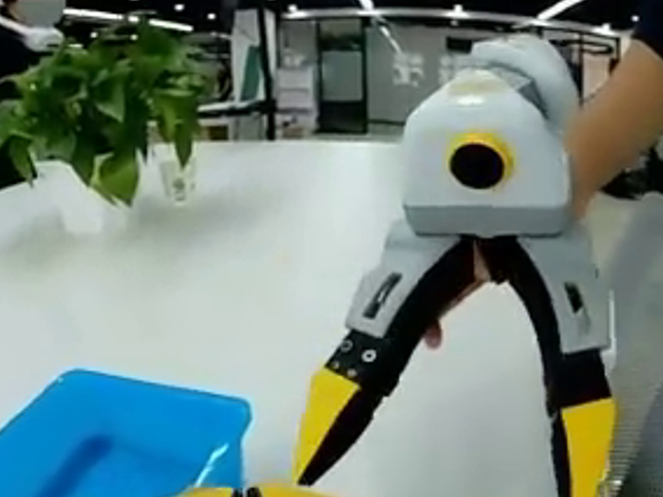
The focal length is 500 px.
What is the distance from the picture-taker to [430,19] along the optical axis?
521.5 centimetres

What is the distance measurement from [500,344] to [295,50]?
5564mm

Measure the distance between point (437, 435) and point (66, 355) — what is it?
12.08 inches

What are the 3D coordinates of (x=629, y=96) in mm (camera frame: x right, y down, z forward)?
(192, -94, 261)

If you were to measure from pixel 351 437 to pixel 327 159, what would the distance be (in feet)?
3.914

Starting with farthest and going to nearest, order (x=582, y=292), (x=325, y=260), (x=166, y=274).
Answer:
(x=325, y=260) → (x=166, y=274) → (x=582, y=292)

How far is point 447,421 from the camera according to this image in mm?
318

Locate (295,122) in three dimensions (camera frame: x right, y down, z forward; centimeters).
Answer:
(-38.9, -145.1, 554.8)

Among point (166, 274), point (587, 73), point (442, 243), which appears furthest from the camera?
point (587, 73)

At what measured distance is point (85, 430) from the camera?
0.863 ft

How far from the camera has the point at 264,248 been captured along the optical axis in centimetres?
64.9

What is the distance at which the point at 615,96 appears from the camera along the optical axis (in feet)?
0.867

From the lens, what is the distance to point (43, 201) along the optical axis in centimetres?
93.3

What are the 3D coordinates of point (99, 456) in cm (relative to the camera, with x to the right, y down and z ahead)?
(-13.9, 12.9, 25.9)

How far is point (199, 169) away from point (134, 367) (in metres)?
0.940

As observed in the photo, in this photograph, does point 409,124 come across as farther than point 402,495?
No

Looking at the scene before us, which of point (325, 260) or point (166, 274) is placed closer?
point (166, 274)

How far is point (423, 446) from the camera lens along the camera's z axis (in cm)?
29.4

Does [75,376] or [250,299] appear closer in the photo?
[75,376]

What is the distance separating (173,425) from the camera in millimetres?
258

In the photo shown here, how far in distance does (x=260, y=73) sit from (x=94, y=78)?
4.875ft

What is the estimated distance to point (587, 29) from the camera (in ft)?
16.812

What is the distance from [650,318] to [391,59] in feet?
17.980
